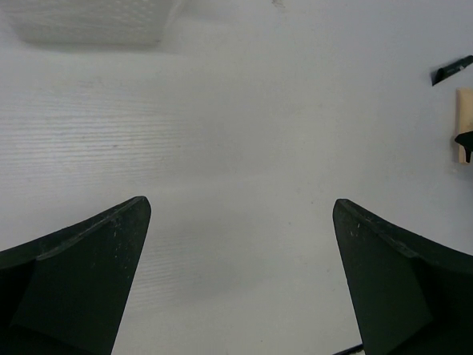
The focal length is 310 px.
Projected onto the approach axis, the distance from the fingertips to the white box at pixel x=87, y=18 comes to 16 centimeters.
Compared with the jaws, the white box at pixel x=87, y=18 is off to the left.
